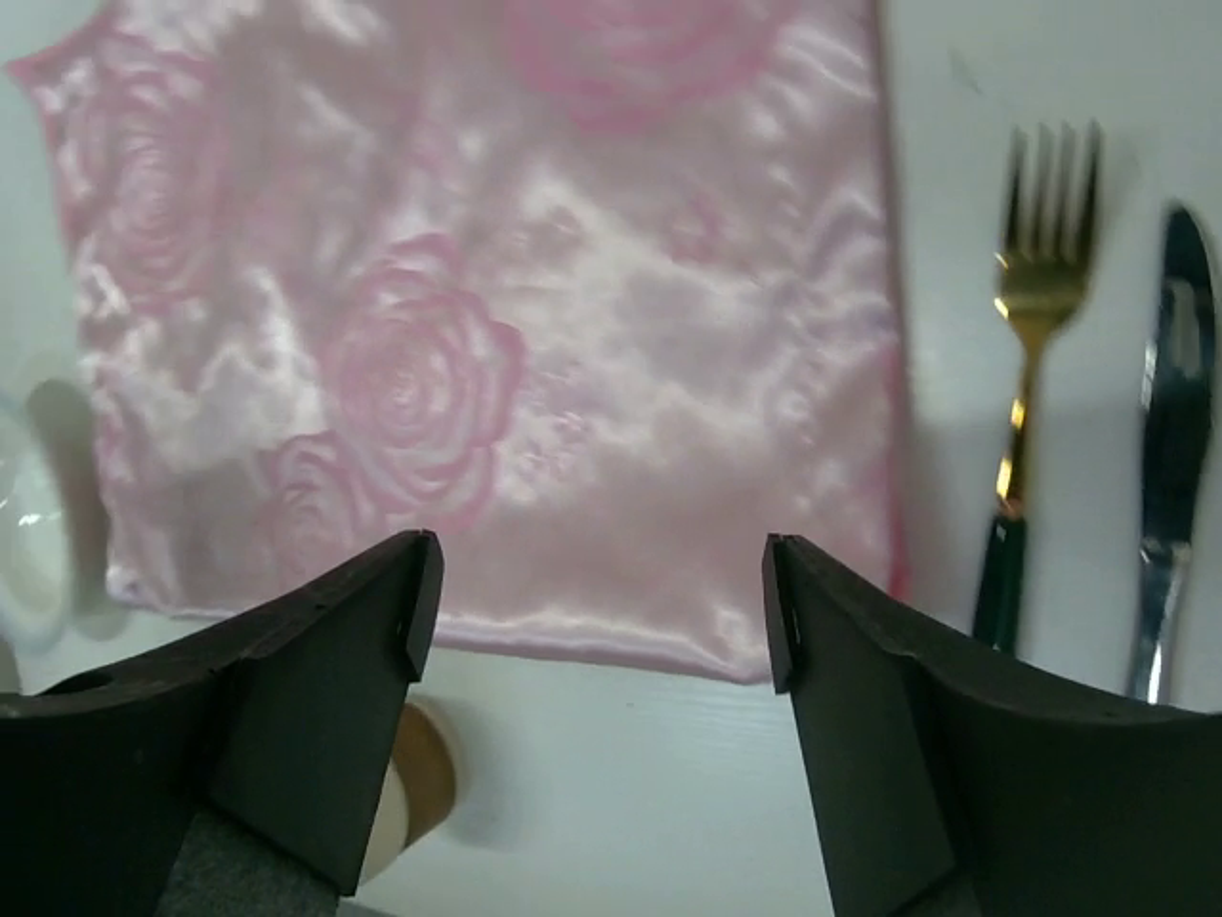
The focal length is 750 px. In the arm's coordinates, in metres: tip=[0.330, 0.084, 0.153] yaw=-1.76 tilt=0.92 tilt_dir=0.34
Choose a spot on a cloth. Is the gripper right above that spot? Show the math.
Cloth: at (520, 277)
Where the gripper would land: (815, 477)
Gap right in the image: about -0.129 m
Gap up in the image: about 0.073 m
Image right, in the arm's axes = (cos(yaw), sin(yaw)) = (cos(-1.76), sin(-1.76)) = (-0.188, -0.982)
Image up, in the arm's axes = (-sin(yaw), cos(yaw)) = (0.982, -0.188)
Move = gap right * image right + gap up * image up = -0.129 * (-0.188, -0.982) + 0.073 * (0.982, -0.188) = (0.096, 0.113) m
New position = tip + move = (0.330, 0.084) + (0.096, 0.113) = (0.426, 0.197) m
Length of the move = sqrt(0.096^2 + 0.113^2) = 0.148 m
Lined up (within 0.02 m)? 0.148 >= 0.02, so no
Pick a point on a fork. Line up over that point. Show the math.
Fork: at (1045, 256)
Where the gripper would land: (815, 477)
Gap right in the image: about 0.063 m
Gap up in the image: about 0.067 m
Image right, in the arm's axes = (cos(yaw), sin(yaw)) = (cos(-1.76), sin(-1.76)) = (-0.188, -0.982)
Image up, in the arm's axes = (-sin(yaw), cos(yaw)) = (0.982, -0.188)
Move = gap right * image right + gap up * image up = 0.063 * (-0.188, -0.982) + 0.067 * (0.982, -0.188) = (0.054, -0.074) m
New position = tip + move = (0.330, 0.084) + (0.054, -0.074) = (0.384, 0.010) m
Length of the move = sqrt(0.054^2 + (-0.074)^2) = 0.092 m
Lined up before the move (within 0.02 m)? 0.092 >= 0.02, so no
